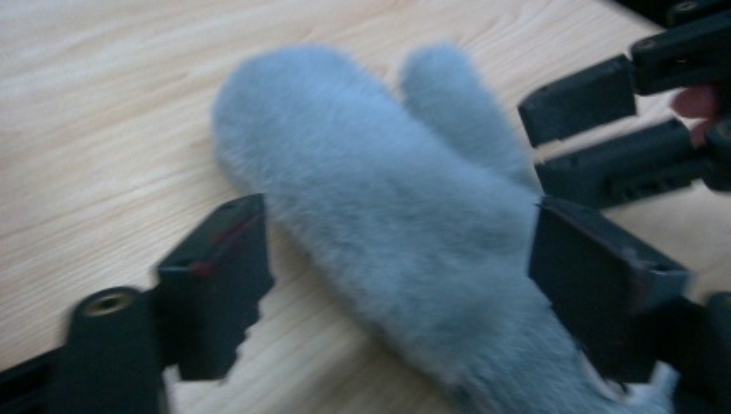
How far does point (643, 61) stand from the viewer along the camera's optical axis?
138 millimetres

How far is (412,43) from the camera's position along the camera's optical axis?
0.956 ft

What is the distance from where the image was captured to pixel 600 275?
0.231 feet

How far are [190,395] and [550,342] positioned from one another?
0.129 m

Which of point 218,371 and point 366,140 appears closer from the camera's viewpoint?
point 218,371

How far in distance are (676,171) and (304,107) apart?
12.5cm

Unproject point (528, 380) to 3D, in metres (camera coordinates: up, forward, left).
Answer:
(-0.052, 0.112, -0.049)

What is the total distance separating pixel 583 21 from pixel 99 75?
1.316 feet

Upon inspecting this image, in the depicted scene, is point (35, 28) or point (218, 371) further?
point (35, 28)

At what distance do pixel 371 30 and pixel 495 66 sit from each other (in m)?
0.101

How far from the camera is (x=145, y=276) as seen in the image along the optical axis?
163mm

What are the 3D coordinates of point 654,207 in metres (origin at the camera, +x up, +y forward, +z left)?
(0.000, 0.226, -0.176)

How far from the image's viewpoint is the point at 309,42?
0.276 meters

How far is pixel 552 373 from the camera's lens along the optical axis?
0.364 ft

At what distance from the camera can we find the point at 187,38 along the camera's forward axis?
0.854ft

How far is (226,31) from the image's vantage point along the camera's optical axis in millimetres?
271

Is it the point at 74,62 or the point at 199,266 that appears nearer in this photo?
the point at 199,266
